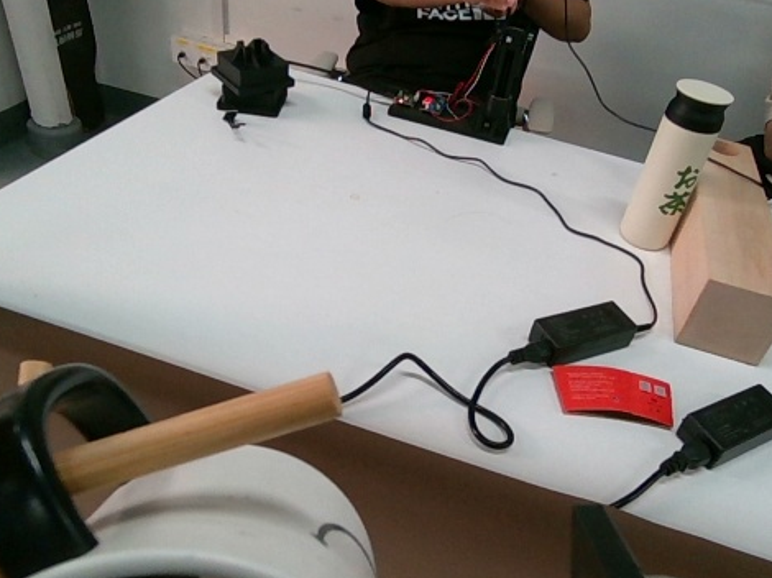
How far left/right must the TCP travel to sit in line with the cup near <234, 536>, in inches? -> 1.1 in to the left.
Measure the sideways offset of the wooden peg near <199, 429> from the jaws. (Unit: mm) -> 35 mm to the left.
